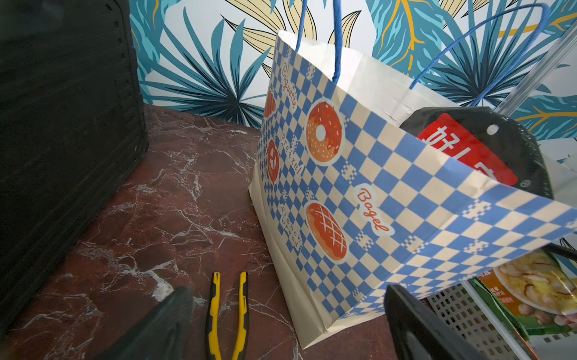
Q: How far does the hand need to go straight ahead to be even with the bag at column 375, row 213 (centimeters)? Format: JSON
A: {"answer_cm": 4.6}
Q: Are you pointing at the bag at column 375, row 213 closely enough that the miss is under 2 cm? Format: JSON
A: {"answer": false}
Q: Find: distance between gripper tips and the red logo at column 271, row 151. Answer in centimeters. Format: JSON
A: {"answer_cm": 18.6}
